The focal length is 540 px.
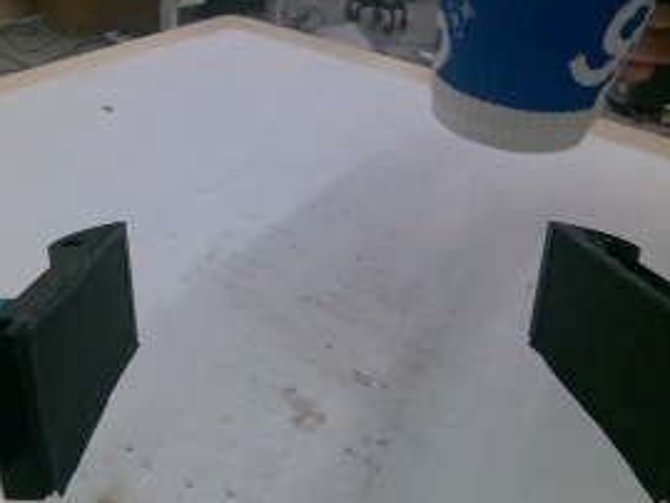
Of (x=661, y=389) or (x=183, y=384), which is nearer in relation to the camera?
(x=661, y=389)

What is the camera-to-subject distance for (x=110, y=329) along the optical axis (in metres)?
0.092

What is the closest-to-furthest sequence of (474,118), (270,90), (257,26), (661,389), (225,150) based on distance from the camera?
(661,389)
(474,118)
(225,150)
(270,90)
(257,26)

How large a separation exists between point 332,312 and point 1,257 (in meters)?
0.163

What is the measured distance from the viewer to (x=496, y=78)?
0.574 ft

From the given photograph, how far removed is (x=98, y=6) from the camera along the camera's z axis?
2.322m

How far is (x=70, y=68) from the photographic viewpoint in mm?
446

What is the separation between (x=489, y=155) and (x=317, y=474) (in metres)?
0.313

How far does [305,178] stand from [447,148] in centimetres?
13.4

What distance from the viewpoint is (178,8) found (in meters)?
2.113

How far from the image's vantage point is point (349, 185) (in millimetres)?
360

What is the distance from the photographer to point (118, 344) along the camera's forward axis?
94 mm

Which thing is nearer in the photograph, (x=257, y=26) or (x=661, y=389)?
(x=661, y=389)

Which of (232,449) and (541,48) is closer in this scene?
(541,48)

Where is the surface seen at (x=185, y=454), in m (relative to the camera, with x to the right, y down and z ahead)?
(-0.053, 0.072, 0.188)

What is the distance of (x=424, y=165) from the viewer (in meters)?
0.402

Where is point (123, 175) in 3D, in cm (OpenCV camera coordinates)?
(-13.2, -4.7, 32.4)

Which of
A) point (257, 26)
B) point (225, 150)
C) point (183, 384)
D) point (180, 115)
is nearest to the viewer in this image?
point (183, 384)

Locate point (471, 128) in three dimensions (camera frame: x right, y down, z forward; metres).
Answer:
(0.046, -0.042, 0.189)

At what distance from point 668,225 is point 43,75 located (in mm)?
486

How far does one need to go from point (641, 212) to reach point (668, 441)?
0.366 m

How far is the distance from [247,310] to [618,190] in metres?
0.311

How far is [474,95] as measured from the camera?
0.596 feet
